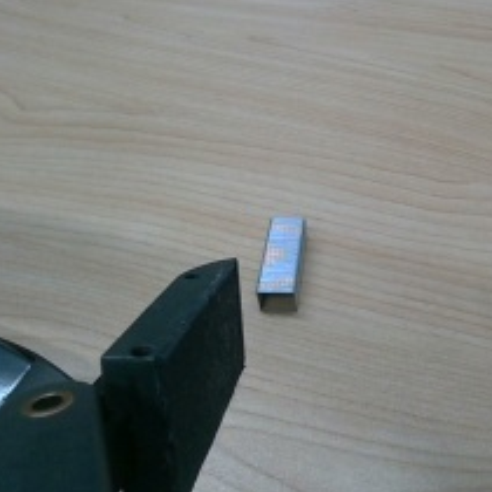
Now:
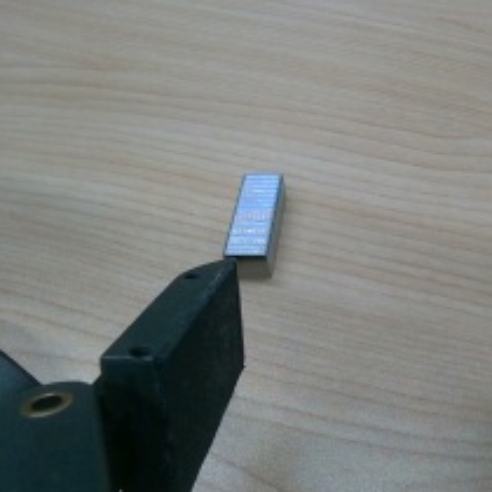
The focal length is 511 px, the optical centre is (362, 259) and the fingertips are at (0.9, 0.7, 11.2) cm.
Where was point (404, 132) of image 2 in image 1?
[410, 176]
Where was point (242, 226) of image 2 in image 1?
[271, 265]
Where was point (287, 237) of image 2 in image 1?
[309, 275]
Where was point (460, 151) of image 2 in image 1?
[461, 195]
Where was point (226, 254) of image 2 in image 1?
[258, 291]
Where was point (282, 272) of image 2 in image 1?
[306, 307]
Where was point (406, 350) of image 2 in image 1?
[416, 376]
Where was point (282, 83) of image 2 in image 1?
[299, 128]
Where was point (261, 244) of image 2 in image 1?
[289, 282]
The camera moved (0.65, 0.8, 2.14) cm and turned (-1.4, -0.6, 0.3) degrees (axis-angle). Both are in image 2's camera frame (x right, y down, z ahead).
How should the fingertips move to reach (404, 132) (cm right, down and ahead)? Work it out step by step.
In image 1: (410, 176)
Lens distortion: small
Corrected for the turn = (410, 176) rotated by (1.4, 0.6, -0.3) degrees = (415, 163)
Parallax in y = 163 - 132 = 31 px
Pixels from centre = 163 - 259 = -96 px
Depth = (focal length * move down - pixels from centre * move ahead) / parallax = (511 * 0.8 - (-96) * 2.14) / 31 = (408.8 - (-205.44)) / 31 = 614.24 / 31 = 19.8 cm
Right of the camera = (x - centre x) * depth / focal length = (404 - 362) * 19.8 / 511 = 1.6 cm
Down from the camera = (y - centre y) * depth / focal length = (132 - 259) * 19.8 / 511 = -4.9 cm
From the fingertips = (right, down, depth) - fingertips = (1.6, -4.9, 19.8) - (0.9, 0.7, 11.2) = (0.7, -5.6, 8.6) cm
Would the fingertips close on that exact spot? no
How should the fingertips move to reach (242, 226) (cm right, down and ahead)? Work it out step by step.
In image 1: (271, 265)
Lens distortion: small
Corrected for the turn = (271, 265) rotated by (1.4, 0.6, -0.3) degrees = (277, 253)
Parallax in x = 277 - 242 = 35 px
Pixels from centre = 277 - 362 = -85 px
Depth = (focal length * move right - pixels from centre * move ahead) / parallax = (511 * 0.65 - (-85) * 2.14) / 35 = (332.15 - (-181.9)) / 35 = 514.05 / 35 = 14.7 cm
Right of the camera = (x - centre x) * depth / focal length = (242 - 362) * 14.7 / 511 = -3.5 cm
Down from the camera = (y - centre y) * depth / focal length = (226 - 259) * 14.7 / 511 = -0.9 cm
From the fingertips = (right, down, depth) - fingertips = (-3.5, -0.9, 14.7) - (0.9, 0.7, 11.2) = (-4.4, -1.6, 3.5) cm
Would the fingertips close on that exact spot? no
